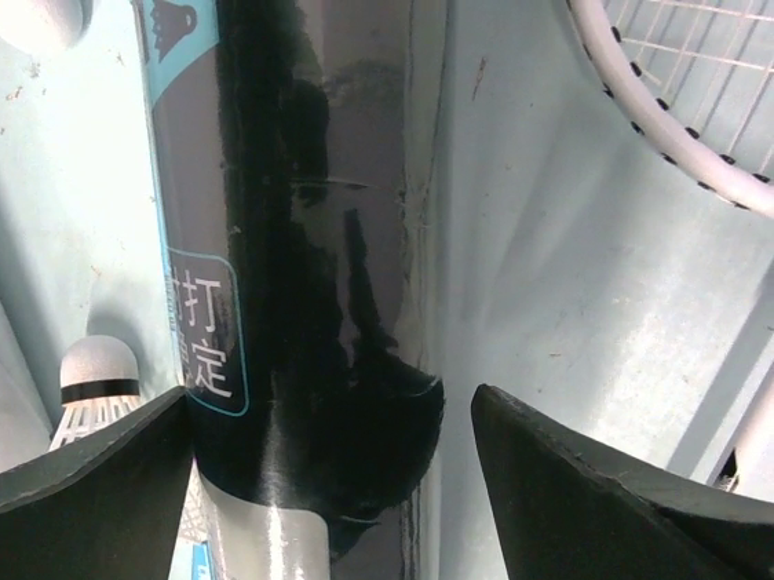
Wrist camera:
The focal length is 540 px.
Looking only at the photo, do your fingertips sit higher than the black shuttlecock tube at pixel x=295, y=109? No.
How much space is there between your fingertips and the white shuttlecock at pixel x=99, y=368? About 0.09 m straight-line.
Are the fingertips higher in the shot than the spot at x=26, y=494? Yes.
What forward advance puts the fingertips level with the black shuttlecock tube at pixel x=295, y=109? Close to 0.01 m.
